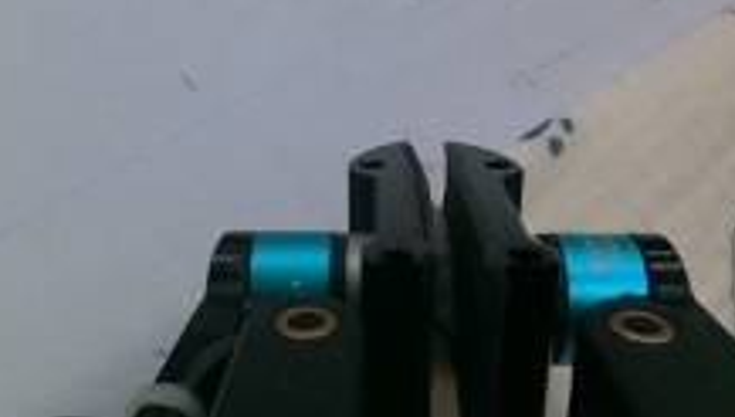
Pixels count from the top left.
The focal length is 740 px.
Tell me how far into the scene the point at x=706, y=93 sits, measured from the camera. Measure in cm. The point at x=706, y=93 sits about 16.3 cm away.
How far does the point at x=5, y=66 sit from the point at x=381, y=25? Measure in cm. Close to 9.2 cm.
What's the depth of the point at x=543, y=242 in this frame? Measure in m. Around 0.085 m.
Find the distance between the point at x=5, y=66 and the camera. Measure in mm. Close to 169 mm.
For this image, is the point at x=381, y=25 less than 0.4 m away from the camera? yes
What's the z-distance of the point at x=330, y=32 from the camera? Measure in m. Its depth is about 0.185 m.
